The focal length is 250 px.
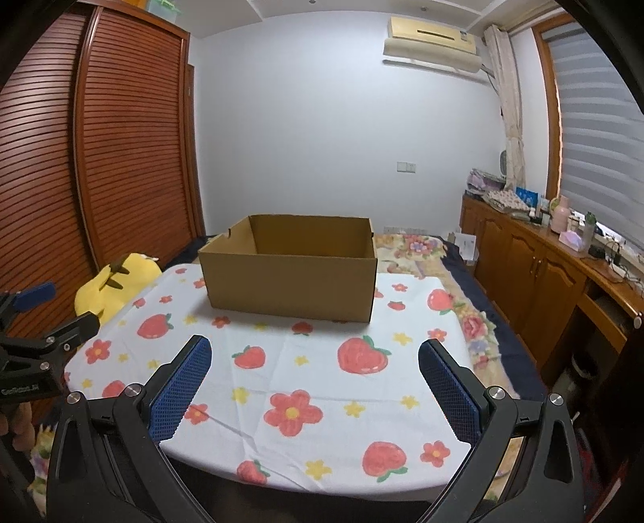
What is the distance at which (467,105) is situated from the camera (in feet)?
5.174

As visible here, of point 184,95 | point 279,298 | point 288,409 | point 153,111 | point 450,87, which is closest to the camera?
point 288,409

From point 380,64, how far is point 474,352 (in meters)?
2.208

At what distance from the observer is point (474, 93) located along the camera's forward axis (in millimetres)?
1507

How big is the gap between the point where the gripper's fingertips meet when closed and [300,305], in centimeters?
29.3

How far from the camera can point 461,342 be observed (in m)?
0.348

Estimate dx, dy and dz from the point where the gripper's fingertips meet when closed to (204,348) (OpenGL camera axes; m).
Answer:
(-0.051, 0.000, 0.031)

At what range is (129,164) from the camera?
76.2 centimetres

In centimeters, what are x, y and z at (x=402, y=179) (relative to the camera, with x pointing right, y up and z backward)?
(76.8, 77.0, -200.5)

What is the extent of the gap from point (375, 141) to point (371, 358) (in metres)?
2.005

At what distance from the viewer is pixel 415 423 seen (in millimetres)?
236

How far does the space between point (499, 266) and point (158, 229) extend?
2.111m

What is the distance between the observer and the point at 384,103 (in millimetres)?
1719

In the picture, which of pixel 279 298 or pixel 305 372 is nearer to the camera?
pixel 305 372

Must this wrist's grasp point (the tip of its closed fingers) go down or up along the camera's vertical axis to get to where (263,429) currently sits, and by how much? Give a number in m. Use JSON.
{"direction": "down", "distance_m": 0.154}

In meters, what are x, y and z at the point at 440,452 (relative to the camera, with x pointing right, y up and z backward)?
(0.140, -0.209, -0.192)

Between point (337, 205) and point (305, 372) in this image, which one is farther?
point (337, 205)

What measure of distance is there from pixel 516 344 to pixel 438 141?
1.847 meters

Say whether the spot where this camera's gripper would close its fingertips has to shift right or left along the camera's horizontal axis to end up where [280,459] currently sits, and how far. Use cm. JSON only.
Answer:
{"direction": "left", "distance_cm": 3.8}

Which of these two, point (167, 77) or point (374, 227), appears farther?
point (374, 227)

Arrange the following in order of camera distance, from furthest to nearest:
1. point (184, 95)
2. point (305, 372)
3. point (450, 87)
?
point (450, 87) > point (184, 95) > point (305, 372)

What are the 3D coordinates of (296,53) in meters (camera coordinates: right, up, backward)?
(-0.167, 1.861, -1.571)

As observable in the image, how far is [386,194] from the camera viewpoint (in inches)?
82.16

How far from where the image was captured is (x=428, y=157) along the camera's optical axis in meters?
1.879

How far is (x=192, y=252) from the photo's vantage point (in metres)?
1.191

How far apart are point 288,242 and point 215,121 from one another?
2.034 m

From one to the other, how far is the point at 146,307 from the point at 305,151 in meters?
1.911
